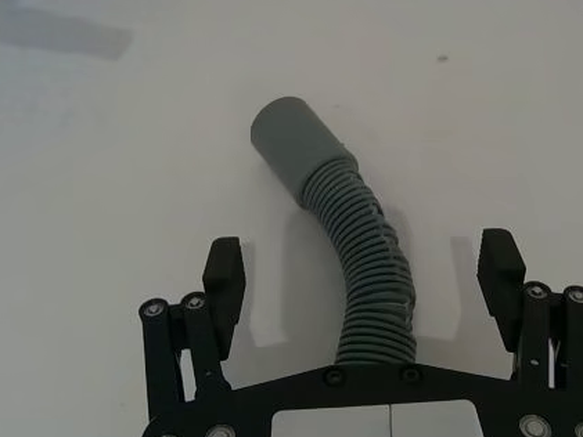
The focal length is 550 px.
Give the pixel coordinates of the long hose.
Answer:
[366, 241]

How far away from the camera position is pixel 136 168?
232 mm

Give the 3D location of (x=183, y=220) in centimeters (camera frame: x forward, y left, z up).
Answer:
(21.7, 4.2, -0.1)

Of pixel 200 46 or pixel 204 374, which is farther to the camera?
pixel 200 46

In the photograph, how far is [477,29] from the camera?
10.30 inches

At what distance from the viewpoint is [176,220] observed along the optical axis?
0.22 m

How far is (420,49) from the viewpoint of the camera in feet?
0.84

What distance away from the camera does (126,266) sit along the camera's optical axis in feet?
0.69

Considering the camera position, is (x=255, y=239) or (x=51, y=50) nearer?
(x=255, y=239)

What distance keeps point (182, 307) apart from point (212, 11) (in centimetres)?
18.4

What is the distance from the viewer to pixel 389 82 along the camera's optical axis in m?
0.25

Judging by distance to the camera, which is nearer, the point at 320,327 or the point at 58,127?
the point at 320,327

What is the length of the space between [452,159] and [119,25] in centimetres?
18.1

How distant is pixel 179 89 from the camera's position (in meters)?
0.26

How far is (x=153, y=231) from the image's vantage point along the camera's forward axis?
8.48 inches

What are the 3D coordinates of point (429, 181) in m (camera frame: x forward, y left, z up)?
(0.218, -0.057, 0.015)

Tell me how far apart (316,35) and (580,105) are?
130 millimetres
